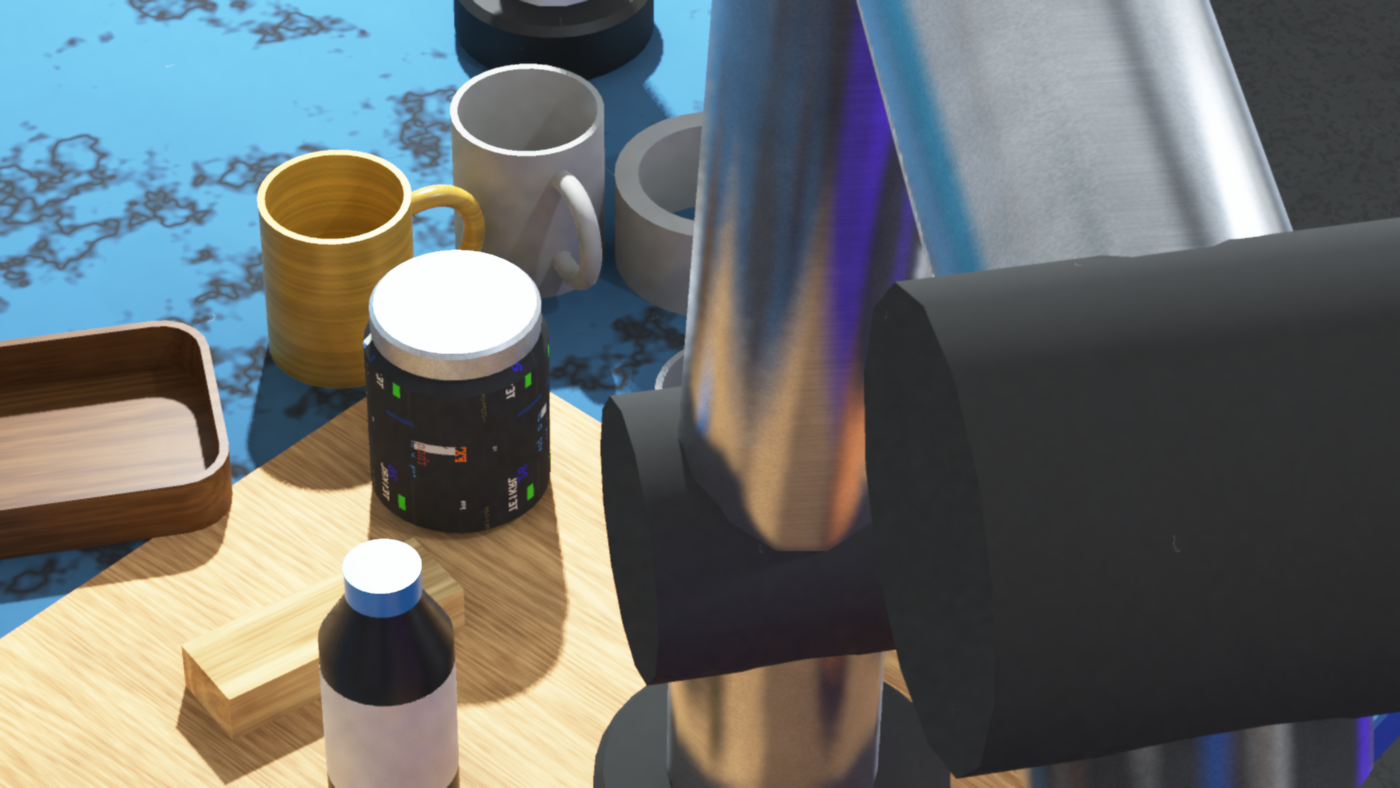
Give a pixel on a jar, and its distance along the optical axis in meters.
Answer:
(458, 392), 1.586 meters

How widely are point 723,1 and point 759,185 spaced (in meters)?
0.067

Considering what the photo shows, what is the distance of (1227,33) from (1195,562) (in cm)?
278.3

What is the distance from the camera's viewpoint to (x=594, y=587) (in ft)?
5.313

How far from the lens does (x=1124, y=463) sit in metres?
0.768

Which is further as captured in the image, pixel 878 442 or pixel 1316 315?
pixel 878 442

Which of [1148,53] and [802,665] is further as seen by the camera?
[802,665]

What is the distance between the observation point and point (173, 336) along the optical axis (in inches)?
67.21

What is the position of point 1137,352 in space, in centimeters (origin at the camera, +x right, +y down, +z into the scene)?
(9.0, -0.9, 77.9)

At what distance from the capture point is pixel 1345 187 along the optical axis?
10.911 ft

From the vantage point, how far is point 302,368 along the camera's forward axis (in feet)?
5.629

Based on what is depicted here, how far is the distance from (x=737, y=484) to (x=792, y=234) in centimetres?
13.7

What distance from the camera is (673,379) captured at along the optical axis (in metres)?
1.606

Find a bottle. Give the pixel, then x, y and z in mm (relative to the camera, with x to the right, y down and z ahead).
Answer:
[388,676], at (-120, 109, 1453)

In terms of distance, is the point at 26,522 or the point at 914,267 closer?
the point at 914,267

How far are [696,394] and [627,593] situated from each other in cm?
12.3

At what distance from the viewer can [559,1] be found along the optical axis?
1888mm

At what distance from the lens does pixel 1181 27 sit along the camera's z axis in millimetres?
879

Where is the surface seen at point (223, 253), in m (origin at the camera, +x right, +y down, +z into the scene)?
(-0.226, -0.067, 1.792)
